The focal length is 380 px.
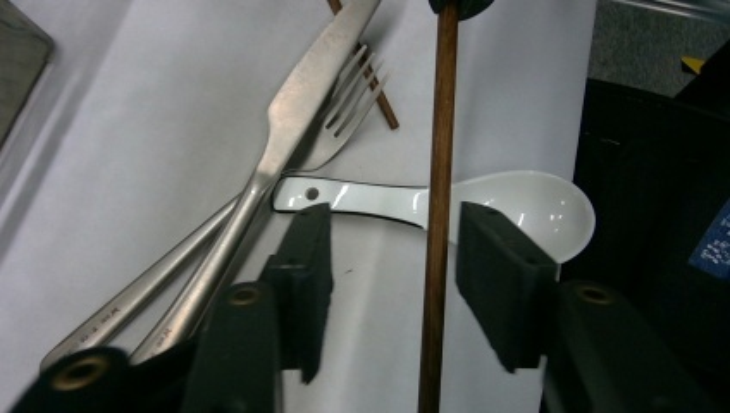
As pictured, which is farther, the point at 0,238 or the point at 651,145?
the point at 651,145

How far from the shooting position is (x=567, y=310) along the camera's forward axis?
0.215 feet

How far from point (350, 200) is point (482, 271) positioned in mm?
81

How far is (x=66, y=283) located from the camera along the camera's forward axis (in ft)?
0.530

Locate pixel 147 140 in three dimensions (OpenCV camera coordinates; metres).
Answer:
(-0.105, -0.032, 0.179)

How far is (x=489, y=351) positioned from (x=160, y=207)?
16.0 cm

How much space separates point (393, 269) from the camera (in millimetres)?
166

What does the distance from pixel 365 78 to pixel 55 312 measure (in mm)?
175

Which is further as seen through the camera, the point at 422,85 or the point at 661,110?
the point at 661,110

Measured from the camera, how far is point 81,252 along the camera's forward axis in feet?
0.542

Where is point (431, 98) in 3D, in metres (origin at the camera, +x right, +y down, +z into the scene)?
(0.033, -0.054, 0.188)

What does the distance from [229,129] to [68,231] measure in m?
0.085

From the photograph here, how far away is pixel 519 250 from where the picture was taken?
7.8 centimetres

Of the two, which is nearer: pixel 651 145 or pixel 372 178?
pixel 372 178

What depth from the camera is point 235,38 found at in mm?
194

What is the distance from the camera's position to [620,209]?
0.727 feet

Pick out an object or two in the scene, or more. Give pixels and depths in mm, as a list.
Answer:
- fork (348, 121): 181 mm
- white ceramic spoon (517, 202): 159 mm
- steel knife (293, 110): 168 mm
- chopstick (438, 198): 96 mm

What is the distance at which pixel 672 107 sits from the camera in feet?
1.078
